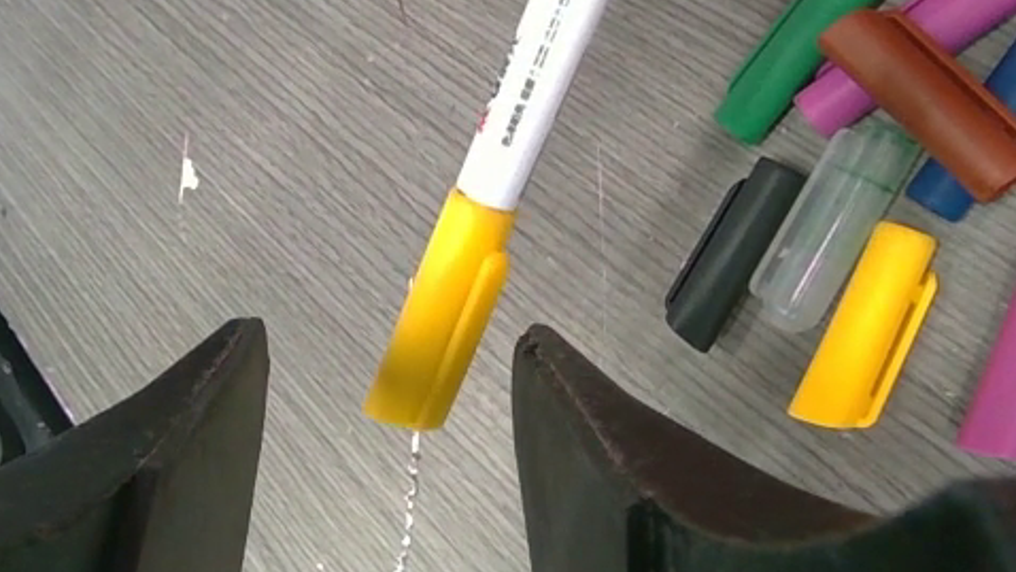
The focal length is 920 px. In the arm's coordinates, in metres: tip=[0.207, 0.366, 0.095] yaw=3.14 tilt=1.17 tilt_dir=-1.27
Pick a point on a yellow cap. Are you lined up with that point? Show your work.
Yellow cap: pixel (441, 311)
Going straight down, the gripper lands at: (588, 363)
Gap right in the image ≈ 0.016 m (measured parallel to the ground, though from here the point appears left of the landing spot)
Gap up in the image ≈ 0.004 m
Image right, in the arm's axes = (cos(yaw), sin(yaw)) = (cos(3.14), sin(3.14)) = (-1.000, 0.002)
Image up, in the arm's axes = (-sin(yaw), cos(yaw)) = (-0.002, -1.000)
Move = gap right * image right + gap up * image up = 0.016 * (-1.000, 0.002) + 0.004 * (-0.002, -1.000) = (-0.016, -0.004) m
Target = tip + move = (0.207, 0.366) + (-0.016, -0.004) = (0.191, 0.362) m
Length of the move = sqrt((-0.016)^2 + (-0.004)^2) = 0.016 m
Lined up (within 0.02 m)? 0.016 < 0.02, so yes
